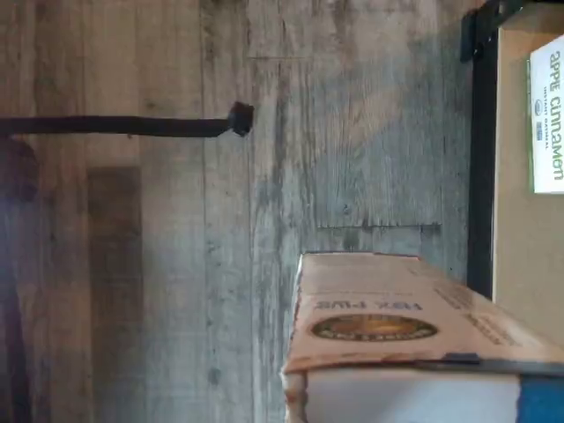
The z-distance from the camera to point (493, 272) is 486 mm.
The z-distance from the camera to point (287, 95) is 555 mm.
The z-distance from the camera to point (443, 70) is 557 mm.
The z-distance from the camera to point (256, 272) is 556 mm.
